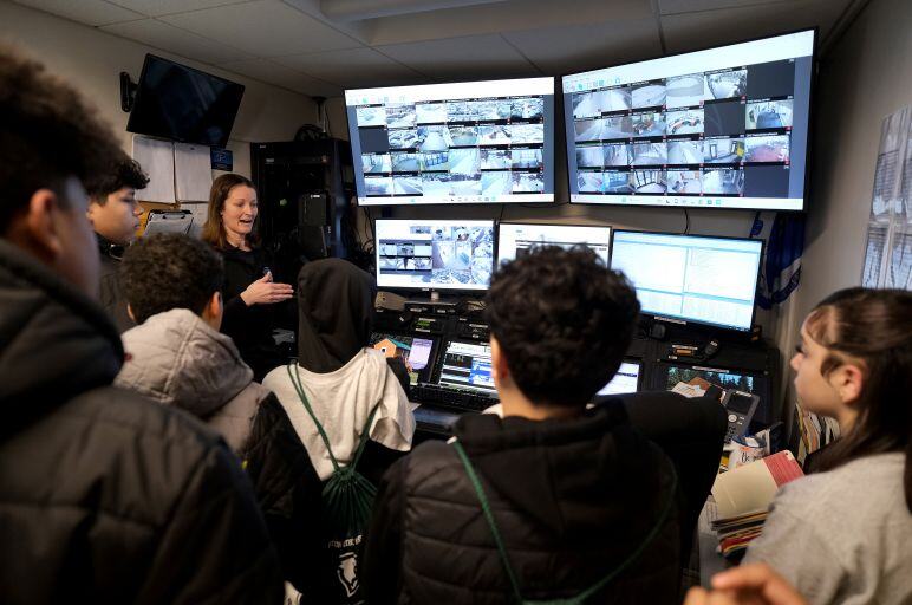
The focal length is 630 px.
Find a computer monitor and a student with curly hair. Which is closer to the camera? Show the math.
Computer monitor: pixel (695, 129), depth ≈ 250.3 cm
Student with curly hair: pixel (186, 336), depth ≈ 135.6 cm
Depths: 135.6 < 250.3
Answer: student with curly hair
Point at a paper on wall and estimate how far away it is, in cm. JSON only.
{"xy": [155, 168], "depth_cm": 292.0}
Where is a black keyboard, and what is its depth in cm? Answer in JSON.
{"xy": [453, 397], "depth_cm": 261.6}
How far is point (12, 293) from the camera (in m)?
0.856
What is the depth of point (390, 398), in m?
1.850
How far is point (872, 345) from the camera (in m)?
1.265
